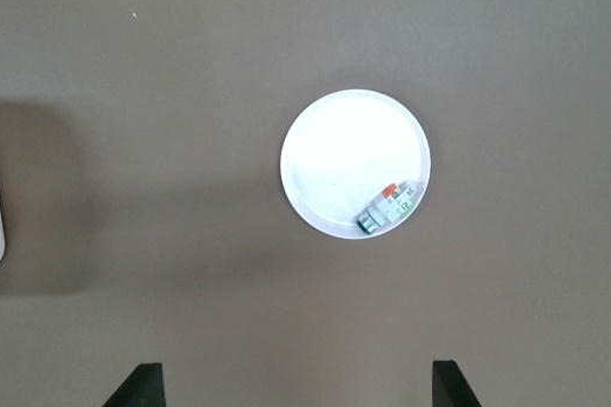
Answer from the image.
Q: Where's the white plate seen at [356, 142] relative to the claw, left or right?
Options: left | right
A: right
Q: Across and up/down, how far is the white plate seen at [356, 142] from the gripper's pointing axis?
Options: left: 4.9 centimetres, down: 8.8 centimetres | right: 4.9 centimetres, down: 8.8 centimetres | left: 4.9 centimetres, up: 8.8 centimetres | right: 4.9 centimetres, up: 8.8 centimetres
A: right: 4.9 centimetres, up: 8.8 centimetres
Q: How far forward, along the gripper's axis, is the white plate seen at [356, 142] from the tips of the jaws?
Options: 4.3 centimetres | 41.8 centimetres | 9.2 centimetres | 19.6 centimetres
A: 41.8 centimetres
